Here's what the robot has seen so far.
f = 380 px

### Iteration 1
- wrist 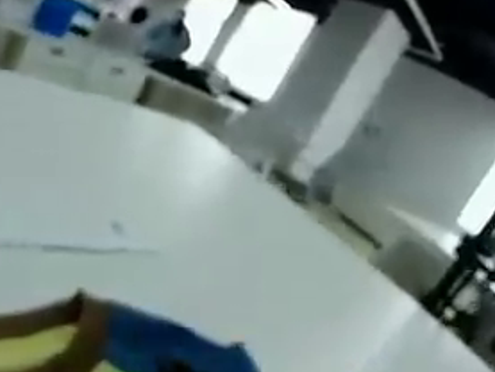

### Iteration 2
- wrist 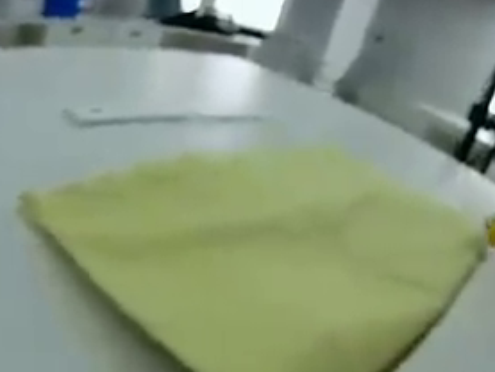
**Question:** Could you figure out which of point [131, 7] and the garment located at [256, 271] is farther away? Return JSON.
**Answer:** {"estimate": "point [131, 7]"}

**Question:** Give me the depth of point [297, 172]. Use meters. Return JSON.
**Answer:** {"estimate_m": 0.35}

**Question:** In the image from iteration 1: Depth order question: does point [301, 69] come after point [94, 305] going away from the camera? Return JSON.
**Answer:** {"estimate": true}

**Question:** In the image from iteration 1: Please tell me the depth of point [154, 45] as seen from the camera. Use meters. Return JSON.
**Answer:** {"estimate_m": 4.19}

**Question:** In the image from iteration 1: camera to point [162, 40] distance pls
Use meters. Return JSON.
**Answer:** {"estimate_m": 4.28}

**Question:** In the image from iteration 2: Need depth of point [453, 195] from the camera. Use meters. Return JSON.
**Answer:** {"estimate_m": 0.48}

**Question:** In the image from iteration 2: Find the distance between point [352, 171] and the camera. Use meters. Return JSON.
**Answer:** {"estimate_m": 0.41}

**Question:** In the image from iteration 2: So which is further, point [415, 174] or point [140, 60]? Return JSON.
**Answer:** {"estimate": "point [140, 60]"}

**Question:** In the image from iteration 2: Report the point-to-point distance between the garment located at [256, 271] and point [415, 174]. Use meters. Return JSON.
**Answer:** {"estimate_m": 0.40}

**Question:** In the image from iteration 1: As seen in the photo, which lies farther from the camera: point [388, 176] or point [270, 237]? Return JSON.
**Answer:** {"estimate": "point [388, 176]"}

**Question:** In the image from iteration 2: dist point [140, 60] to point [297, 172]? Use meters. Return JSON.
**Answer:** {"estimate_m": 0.57}

